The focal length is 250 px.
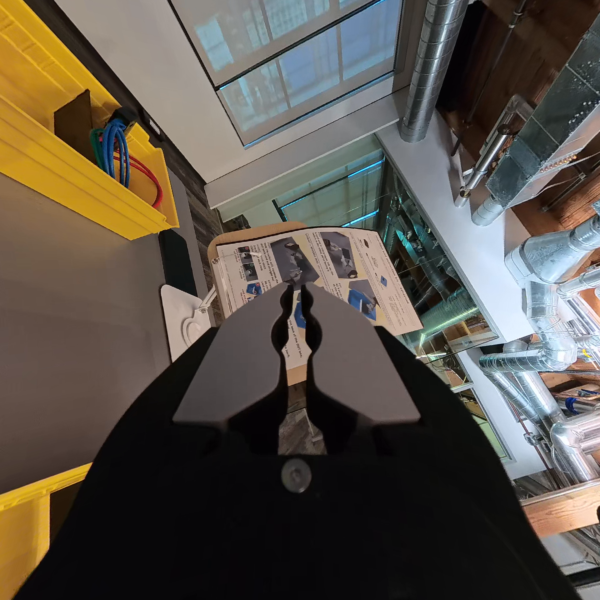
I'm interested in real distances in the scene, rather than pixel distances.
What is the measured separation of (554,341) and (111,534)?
3.050 meters

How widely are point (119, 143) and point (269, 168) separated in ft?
10.765

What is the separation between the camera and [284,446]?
2.658m

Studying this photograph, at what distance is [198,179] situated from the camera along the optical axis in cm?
344.1

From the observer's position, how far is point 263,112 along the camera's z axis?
297.7 cm

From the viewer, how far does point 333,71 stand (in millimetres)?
2840

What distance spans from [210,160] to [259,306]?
12.413 feet

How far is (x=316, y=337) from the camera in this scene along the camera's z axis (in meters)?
0.094

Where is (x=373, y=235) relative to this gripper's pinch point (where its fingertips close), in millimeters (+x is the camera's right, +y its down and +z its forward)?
(197, -164, 523)

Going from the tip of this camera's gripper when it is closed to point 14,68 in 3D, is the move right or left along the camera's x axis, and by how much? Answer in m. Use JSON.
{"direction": "left", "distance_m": 0.414}

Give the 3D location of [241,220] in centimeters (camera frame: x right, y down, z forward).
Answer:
(-97.4, -132.9, 420.6)

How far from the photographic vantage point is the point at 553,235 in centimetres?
205.7

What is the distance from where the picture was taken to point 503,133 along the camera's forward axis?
6.320 ft

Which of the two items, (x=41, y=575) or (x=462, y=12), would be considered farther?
(x=462, y=12)

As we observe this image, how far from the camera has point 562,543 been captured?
3.336m

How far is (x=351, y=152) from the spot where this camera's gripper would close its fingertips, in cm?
396.3

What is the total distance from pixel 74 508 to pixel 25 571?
30.8 centimetres

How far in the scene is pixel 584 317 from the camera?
6.536ft

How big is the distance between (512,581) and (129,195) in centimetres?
50.4

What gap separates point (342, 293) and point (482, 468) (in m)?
0.480

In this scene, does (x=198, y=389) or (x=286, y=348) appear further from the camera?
(x=286, y=348)

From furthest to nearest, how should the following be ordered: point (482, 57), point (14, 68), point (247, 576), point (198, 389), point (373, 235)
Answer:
point (482, 57) → point (373, 235) → point (14, 68) → point (198, 389) → point (247, 576)

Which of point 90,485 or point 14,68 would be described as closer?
point 90,485

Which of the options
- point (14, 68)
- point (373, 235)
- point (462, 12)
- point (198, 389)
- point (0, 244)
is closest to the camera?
point (198, 389)

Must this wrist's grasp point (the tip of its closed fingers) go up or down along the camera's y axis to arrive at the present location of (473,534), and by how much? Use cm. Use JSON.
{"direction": "down", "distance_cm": 4.6}

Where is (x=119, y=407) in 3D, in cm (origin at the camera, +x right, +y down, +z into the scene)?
(-24.9, 14.9, 34.8)

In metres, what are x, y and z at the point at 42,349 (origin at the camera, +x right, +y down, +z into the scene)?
(-0.295, 0.056, 0.288)
